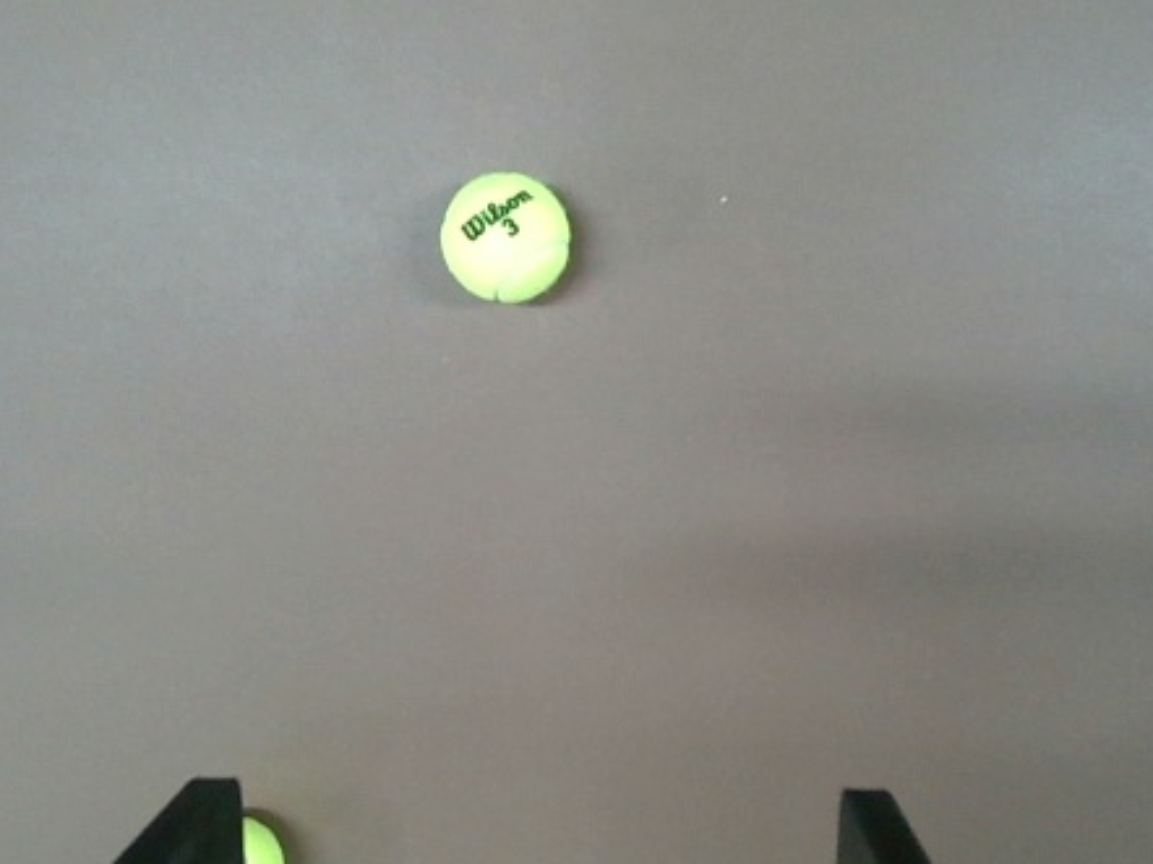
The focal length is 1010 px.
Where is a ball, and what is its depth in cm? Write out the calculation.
Position in the image: (507, 231)
Opposite edges: (506, 173), (506, 301)
Size in the image = 301 - 173 = 128 px
True size ≈ 6.6 cm
Distance from the camera = focal length * true size / size in the image = 1010 * 6.6 / 128 = 52.1 cm
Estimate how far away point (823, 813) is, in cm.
63.5
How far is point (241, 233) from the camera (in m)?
0.58
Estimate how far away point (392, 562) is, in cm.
61.3
